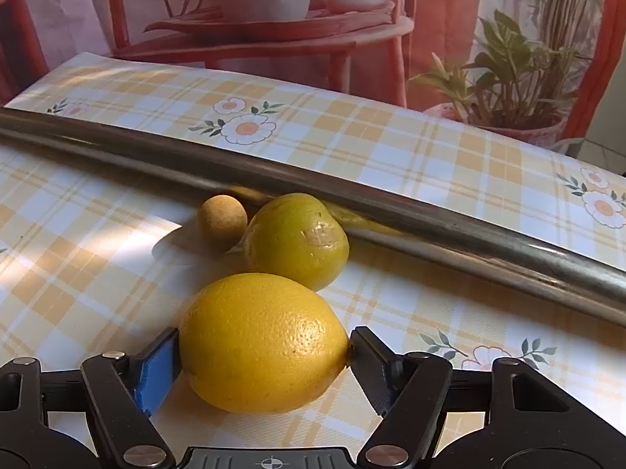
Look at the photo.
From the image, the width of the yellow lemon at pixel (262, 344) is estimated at 5.5 cm.
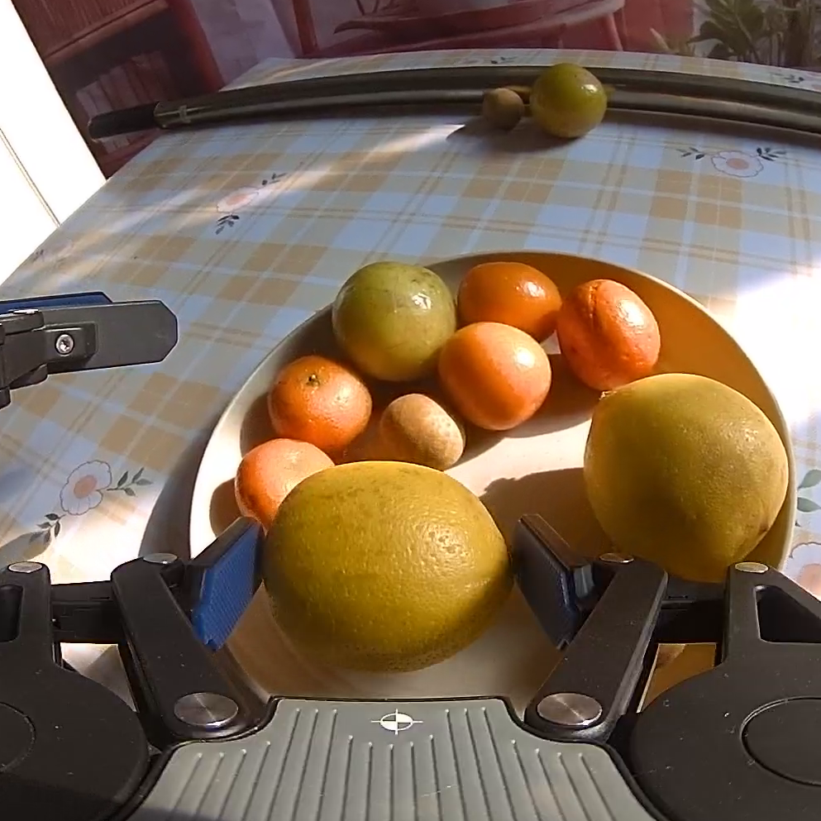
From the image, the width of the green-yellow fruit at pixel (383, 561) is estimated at 5.0 cm.
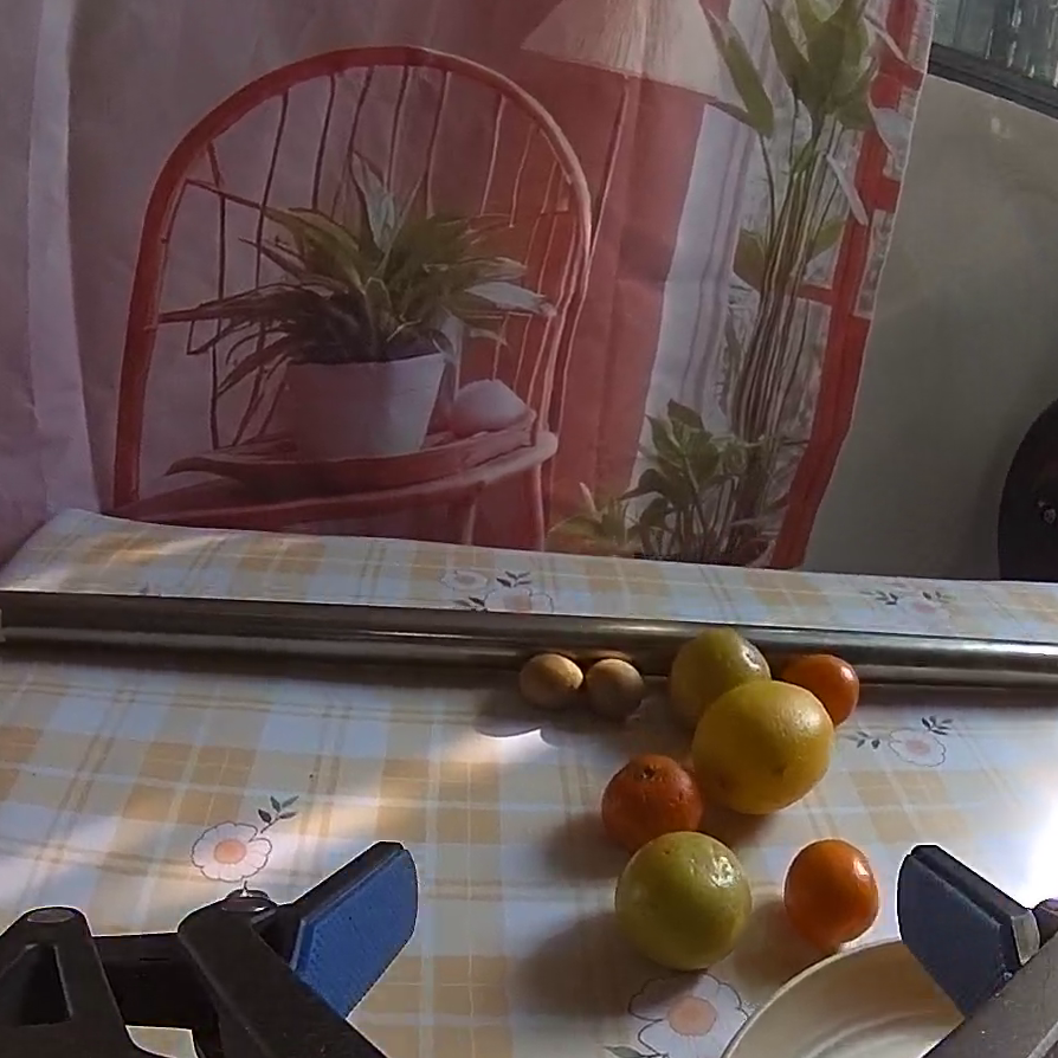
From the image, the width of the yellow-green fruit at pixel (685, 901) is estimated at 4.4 cm.
